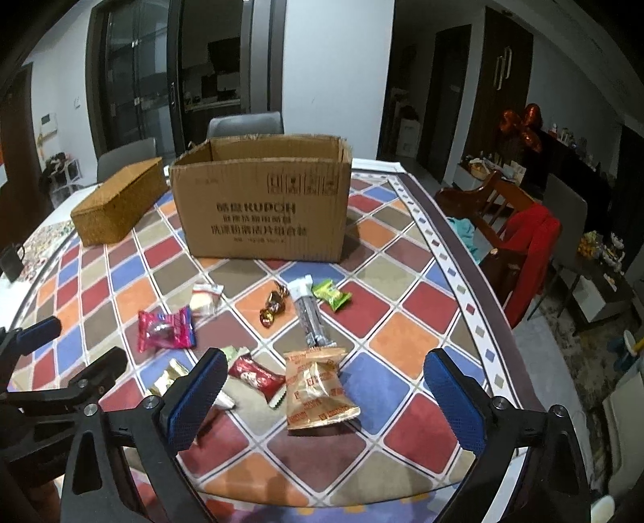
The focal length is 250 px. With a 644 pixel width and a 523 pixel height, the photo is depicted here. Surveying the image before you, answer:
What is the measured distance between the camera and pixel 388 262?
37.0 cm

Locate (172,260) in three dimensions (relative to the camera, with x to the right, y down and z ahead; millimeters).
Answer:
(-249, -28, 347)

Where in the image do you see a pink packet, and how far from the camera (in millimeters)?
(167, 328), 234 millimeters

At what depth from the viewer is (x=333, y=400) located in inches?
7.49

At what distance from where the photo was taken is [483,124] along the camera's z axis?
5.754 feet

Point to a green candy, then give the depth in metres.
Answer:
[332, 296], 0.297 metres

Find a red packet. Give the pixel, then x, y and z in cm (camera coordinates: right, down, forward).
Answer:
(258, 376), at (-6.3, 9.3, 21.3)

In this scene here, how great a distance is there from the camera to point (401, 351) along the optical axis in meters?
0.261

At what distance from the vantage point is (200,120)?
2.708 meters

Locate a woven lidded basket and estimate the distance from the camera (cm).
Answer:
[119,205], 35.8 cm

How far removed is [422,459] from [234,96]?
13.298 feet

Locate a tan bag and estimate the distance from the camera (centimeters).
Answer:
(318,388), 19.4 centimeters

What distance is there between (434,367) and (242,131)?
3.988 ft

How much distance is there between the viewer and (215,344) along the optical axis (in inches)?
9.96

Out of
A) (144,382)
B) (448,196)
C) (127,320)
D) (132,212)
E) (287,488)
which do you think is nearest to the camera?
(287,488)

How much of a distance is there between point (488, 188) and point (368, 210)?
563 mm

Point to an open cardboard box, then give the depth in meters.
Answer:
(262, 201), 0.283 meters

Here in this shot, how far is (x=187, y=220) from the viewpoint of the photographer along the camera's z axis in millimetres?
298

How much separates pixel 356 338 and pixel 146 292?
30.3 centimetres

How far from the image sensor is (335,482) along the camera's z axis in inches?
6.20

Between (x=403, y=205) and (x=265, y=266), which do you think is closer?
(x=265, y=266)

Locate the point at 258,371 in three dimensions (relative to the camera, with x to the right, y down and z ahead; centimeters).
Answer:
(-6.4, 8.9, 21.6)

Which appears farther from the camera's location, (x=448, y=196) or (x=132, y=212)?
(x=448, y=196)
